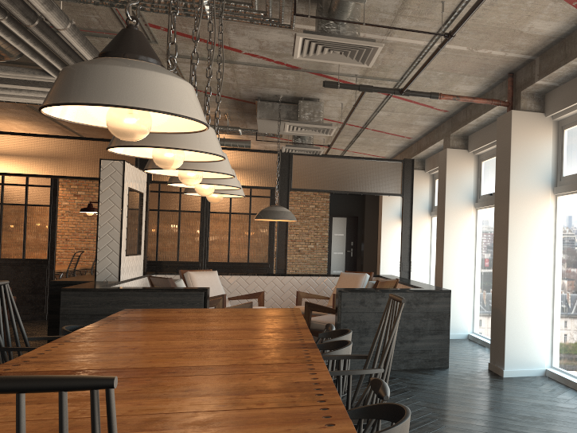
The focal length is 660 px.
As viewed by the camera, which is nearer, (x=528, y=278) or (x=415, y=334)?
(x=528, y=278)

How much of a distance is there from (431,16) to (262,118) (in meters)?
4.10

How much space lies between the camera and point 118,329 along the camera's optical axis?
12.9 ft

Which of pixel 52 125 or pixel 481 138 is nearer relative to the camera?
pixel 481 138

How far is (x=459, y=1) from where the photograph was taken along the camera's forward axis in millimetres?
4824

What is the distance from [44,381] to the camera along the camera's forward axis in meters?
1.28

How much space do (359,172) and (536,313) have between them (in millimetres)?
5290

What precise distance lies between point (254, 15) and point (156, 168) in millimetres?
2410

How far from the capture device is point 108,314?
6.76m

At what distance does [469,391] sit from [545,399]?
71 centimetres

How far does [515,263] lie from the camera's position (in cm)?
626

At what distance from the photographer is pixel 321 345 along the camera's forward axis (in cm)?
388

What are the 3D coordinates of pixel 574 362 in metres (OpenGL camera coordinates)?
(2.61, -1.38, -5.77)

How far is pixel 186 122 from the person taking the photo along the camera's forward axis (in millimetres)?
1974

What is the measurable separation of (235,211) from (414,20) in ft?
23.3

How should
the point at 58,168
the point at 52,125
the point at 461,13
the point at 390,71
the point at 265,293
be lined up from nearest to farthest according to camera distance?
the point at 461,13
the point at 390,71
the point at 265,293
the point at 58,168
the point at 52,125

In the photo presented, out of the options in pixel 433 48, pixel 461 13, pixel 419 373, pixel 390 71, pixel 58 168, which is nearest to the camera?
pixel 461 13

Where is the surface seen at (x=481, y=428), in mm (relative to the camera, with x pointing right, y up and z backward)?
(1303, -1490, -4446)

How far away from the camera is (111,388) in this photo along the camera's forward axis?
1.28 meters

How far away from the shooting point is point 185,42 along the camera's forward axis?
6.79m

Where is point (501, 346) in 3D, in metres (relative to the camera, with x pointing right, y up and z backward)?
(2.05, -1.30, -6.31)

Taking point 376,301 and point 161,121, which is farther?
point 376,301

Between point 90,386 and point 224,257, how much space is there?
10789 mm
